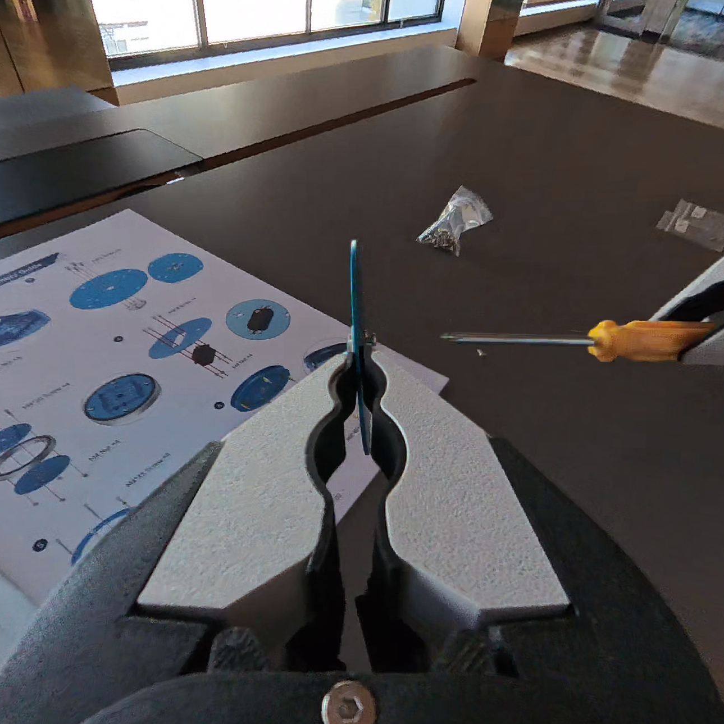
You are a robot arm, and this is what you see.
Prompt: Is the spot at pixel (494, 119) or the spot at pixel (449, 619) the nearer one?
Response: the spot at pixel (449, 619)

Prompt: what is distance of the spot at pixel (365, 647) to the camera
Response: 6.5 inches

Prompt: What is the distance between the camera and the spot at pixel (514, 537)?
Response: 2.8 inches

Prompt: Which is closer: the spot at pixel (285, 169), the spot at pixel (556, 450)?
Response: the spot at pixel (556, 450)

